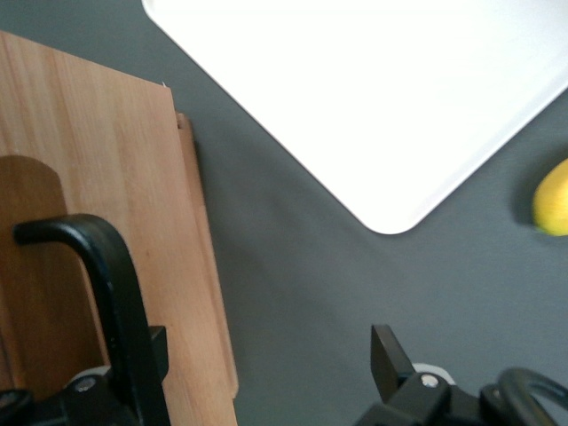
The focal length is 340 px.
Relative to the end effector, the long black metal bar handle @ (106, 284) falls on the left.
